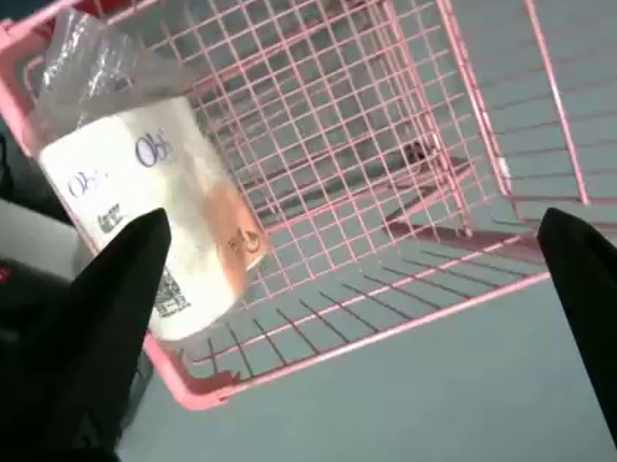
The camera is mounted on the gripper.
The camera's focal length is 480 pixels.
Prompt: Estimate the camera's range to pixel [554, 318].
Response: Roughly 116.9 centimeters.

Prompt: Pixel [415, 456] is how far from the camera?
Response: Maybe 120.5 centimeters.

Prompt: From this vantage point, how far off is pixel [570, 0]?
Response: Around 113.3 centimeters.

